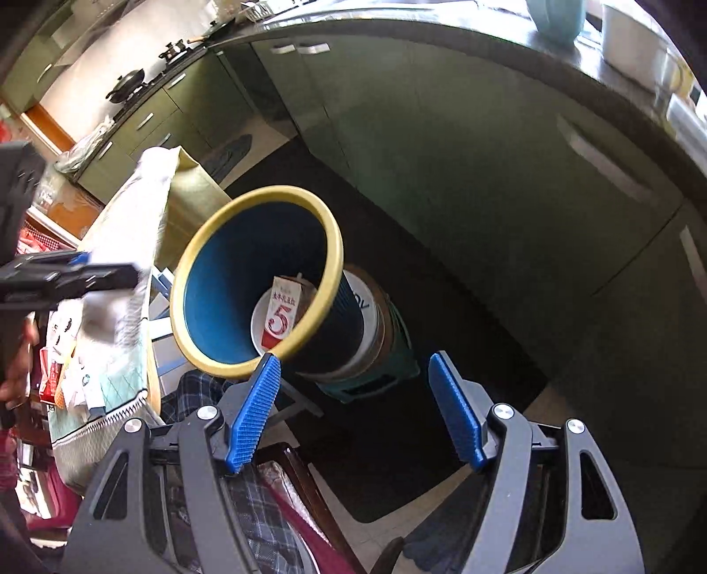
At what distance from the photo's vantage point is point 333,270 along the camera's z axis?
247mm

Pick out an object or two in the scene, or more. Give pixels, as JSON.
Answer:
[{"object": "red-and-white milk carton", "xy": [283, 316]}]

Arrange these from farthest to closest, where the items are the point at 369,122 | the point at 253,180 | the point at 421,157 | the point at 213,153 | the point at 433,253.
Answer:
1. the point at 213,153
2. the point at 253,180
3. the point at 433,253
4. the point at 369,122
5. the point at 421,157

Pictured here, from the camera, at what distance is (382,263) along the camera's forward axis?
95.3 cm

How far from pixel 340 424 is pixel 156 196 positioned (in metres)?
0.803

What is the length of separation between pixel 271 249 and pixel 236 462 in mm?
356

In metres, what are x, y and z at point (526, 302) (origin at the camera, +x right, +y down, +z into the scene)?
(0.393, 0.025, 0.521)

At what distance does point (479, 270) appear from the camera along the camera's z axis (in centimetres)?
64.5

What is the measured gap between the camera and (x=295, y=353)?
23.5 centimetres

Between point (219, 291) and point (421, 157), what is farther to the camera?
point (421, 157)

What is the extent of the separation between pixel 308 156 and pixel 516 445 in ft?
4.900

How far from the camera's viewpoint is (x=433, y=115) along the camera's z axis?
0.365 metres

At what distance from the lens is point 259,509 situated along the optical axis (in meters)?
0.310

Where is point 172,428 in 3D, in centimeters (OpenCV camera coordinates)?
(-5.9, 4.5, 6.7)

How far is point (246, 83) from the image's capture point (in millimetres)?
1121

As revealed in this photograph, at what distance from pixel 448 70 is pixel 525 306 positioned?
509 millimetres

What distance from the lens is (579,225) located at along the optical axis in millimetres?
257
